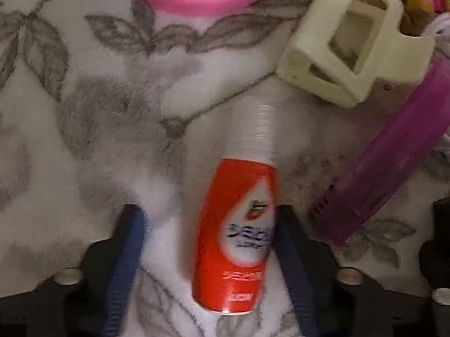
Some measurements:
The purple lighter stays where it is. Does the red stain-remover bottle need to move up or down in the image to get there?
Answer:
Up.
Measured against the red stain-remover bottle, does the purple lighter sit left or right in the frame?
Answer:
Right.
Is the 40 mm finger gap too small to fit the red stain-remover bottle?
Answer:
No.
